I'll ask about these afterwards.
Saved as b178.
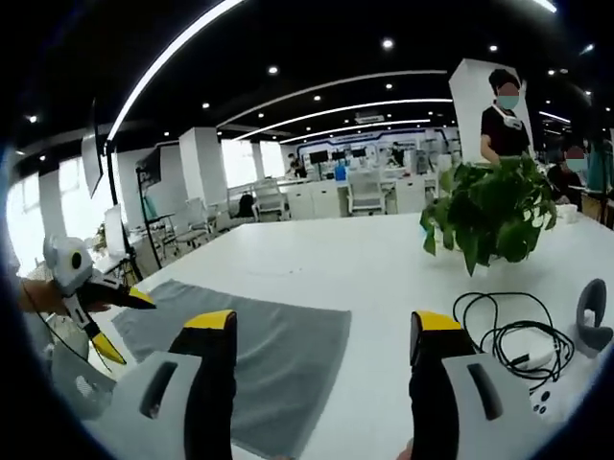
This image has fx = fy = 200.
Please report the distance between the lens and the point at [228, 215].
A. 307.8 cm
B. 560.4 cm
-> A.
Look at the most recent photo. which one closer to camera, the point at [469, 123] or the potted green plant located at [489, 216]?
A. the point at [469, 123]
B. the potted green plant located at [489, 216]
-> B.
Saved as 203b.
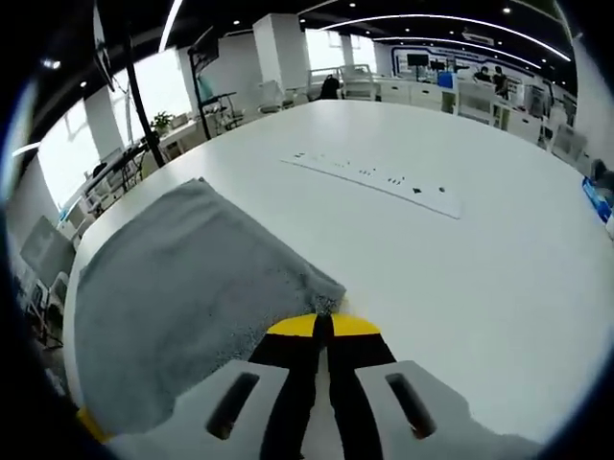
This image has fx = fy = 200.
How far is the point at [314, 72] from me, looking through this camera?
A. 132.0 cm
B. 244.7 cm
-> B.
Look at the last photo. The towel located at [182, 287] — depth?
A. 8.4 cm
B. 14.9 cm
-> B.
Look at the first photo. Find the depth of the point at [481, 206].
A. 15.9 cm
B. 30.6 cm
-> B.
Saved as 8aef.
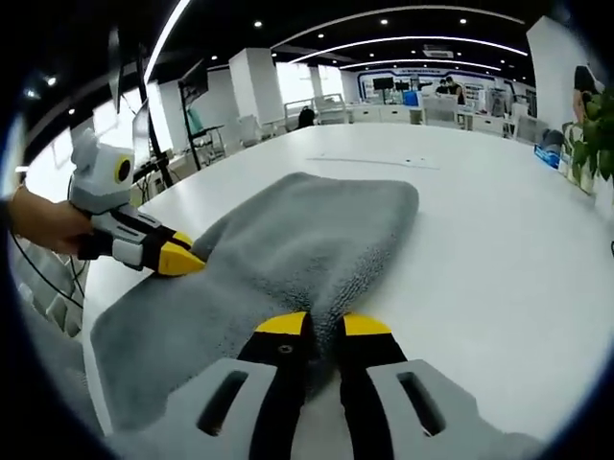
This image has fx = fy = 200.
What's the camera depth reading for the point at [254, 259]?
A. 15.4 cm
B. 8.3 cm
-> A.
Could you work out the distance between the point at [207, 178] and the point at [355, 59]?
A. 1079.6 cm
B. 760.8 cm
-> B.
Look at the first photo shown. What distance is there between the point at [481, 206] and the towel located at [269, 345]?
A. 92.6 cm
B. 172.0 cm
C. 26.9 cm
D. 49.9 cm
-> D.
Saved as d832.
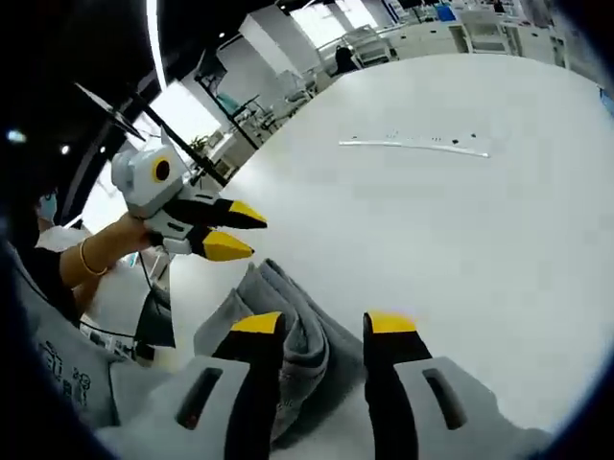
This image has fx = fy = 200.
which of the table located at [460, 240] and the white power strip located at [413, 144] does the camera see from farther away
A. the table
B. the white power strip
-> B.
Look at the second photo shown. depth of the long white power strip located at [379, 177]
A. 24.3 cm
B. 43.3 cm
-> A.
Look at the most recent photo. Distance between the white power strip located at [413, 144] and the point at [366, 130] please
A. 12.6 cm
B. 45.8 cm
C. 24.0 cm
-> A.
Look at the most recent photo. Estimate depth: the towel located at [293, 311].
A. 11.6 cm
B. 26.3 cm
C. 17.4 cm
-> C.
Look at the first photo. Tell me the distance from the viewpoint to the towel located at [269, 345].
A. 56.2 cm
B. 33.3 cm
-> B.
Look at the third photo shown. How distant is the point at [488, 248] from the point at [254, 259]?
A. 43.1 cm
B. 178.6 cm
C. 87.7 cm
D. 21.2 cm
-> D.
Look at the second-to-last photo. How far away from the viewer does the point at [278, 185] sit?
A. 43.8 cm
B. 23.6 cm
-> B.
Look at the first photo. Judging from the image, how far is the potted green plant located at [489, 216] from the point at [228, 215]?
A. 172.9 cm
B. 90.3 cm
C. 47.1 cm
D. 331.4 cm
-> D.
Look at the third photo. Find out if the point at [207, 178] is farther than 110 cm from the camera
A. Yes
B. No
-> B.
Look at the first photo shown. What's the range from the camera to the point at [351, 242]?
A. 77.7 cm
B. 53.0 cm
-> A.
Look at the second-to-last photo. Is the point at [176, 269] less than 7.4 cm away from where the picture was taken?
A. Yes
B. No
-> B.
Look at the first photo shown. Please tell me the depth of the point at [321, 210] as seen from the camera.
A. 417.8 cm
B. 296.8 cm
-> B.
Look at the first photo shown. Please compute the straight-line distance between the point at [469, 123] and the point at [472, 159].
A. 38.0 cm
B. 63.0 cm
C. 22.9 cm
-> B.
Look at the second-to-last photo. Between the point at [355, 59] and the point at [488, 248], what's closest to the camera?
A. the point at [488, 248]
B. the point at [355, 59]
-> A.
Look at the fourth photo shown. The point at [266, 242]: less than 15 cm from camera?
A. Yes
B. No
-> B.
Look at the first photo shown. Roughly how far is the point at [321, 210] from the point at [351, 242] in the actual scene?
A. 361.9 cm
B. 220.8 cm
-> B.
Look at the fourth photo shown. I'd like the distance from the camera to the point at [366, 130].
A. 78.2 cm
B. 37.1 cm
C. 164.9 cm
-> B.
